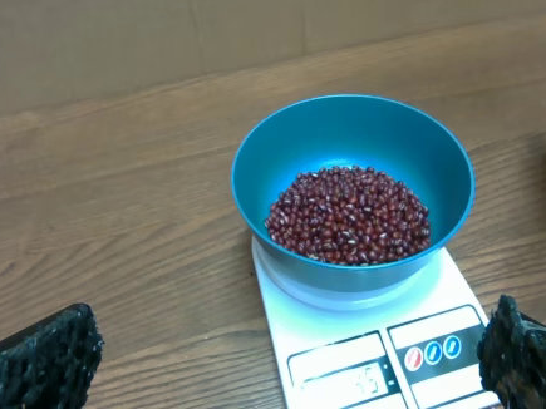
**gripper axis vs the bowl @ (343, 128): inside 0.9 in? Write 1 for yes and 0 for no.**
0

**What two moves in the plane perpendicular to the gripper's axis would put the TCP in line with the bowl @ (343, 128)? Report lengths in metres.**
right 0.039; down 0.042

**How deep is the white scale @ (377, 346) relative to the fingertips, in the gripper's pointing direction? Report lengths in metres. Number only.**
0.133

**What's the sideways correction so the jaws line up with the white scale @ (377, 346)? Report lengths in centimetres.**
right 5.5

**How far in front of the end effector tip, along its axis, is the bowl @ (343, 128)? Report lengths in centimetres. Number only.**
27.3

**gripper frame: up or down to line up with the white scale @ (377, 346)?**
down

